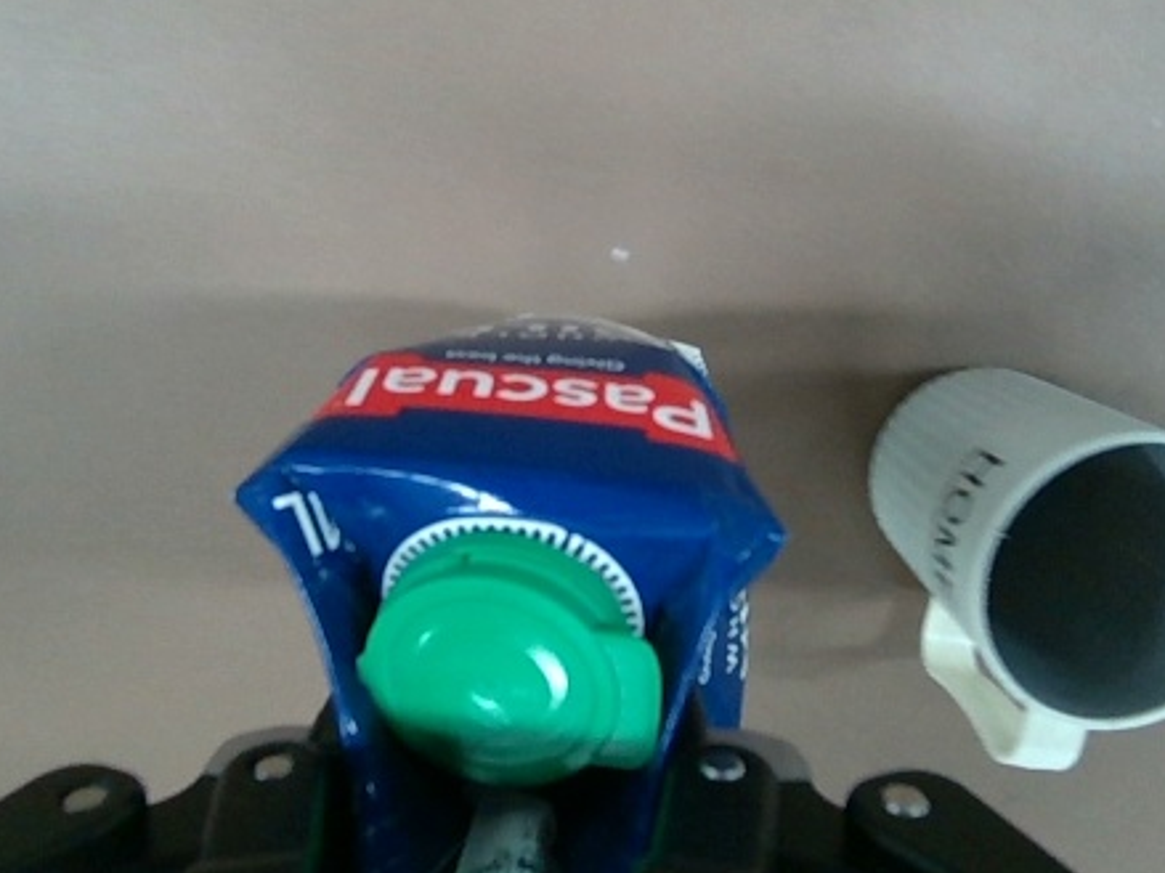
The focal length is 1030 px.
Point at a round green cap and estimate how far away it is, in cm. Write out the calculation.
Position in the image: (505, 664)
Opposite edges: (385, 600), (658, 736)
Size in pixels = sqrt((658 - 385)^2 + (736 - 600)^2) = 305 px
Real size ≈ 3.5 cm
Depth = focal length * real size / size in pixels = 1030 * 3.5 / 305 = 11.8 cm
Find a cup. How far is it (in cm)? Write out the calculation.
Position in the image: (1153, 579)
Opposite edges: (991, 369), (1161, 718)
Size in pixels = sqrt((1161 - 991)^2 + (718 - 369)^2) = 388 px
Real size ≈ 11.1 cm
Depth = focal length * real size / size in pixels = 1030 * 11.1 / 388 = 29.5 cm
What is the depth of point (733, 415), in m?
0.350
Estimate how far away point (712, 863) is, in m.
0.093
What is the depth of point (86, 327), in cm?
33.8
